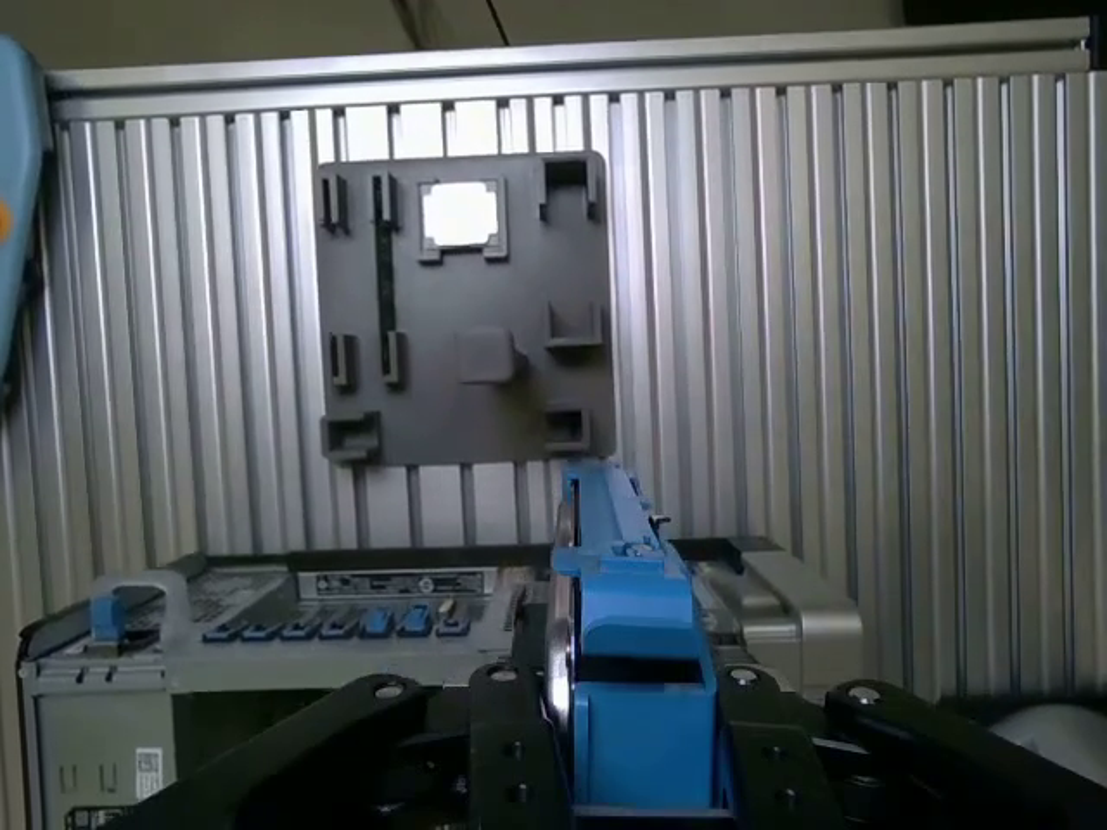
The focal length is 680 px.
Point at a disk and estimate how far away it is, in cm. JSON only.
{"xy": [632, 604], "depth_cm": 10.4}
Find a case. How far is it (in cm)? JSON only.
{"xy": [260, 604], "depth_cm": 41.5}
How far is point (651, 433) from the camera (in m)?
0.493
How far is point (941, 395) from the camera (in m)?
0.491
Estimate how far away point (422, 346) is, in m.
0.484
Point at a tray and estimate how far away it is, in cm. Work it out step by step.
Pixel: (457, 312)
Edges: (459, 158), (470, 464)
Span in the image = √((470 - 459)² + (464 - 158)²) = 306 px
Real span ≈ 21.8 cm
Distance from the camera = focal length · real span / span in the image = 680 · 21.8 / 306 = 48.4 cm
